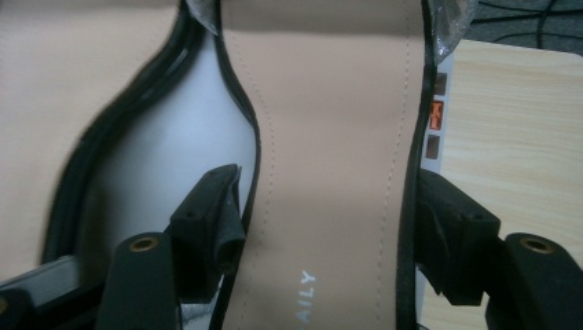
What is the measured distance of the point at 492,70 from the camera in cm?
29.3

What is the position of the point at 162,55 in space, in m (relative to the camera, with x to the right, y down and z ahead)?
(-0.051, -0.043, 0.119)

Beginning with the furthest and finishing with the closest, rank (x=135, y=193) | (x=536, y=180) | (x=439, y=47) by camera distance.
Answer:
(x=536, y=180), (x=135, y=193), (x=439, y=47)

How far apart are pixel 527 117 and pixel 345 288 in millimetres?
314

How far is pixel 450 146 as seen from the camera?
0.290m

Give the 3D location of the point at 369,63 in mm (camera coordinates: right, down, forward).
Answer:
(26, -34, 100)

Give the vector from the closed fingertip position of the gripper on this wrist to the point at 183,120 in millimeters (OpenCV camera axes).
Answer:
(-54, -25, 13)

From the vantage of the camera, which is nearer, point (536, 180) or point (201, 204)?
point (201, 204)

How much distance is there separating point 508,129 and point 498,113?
0.018 meters

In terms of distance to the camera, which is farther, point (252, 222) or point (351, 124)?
point (351, 124)

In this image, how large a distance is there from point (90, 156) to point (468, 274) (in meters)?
0.121

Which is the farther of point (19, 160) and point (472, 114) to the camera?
point (472, 114)

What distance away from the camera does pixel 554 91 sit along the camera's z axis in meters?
0.288

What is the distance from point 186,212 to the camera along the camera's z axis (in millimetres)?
68

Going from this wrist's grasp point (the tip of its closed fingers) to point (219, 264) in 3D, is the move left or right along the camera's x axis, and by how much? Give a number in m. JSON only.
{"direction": "left", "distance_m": 0.026}

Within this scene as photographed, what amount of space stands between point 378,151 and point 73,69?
12.0 centimetres

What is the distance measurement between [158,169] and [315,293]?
0.277ft

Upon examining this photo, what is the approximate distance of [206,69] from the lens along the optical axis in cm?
12.7

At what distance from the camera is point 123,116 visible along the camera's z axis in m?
0.115

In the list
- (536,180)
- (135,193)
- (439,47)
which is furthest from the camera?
(536,180)

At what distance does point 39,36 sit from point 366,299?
0.155 m

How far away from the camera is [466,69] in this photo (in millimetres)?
295

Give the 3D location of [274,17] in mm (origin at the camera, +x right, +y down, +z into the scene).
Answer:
(-7, -59, 119)

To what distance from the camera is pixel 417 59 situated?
9.6 centimetres

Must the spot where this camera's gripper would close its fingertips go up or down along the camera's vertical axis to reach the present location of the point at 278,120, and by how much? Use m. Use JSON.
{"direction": "up", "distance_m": 0.023}

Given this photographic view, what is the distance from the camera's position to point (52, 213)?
0.320 feet

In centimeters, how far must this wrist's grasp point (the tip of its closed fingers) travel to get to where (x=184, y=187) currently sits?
5.4
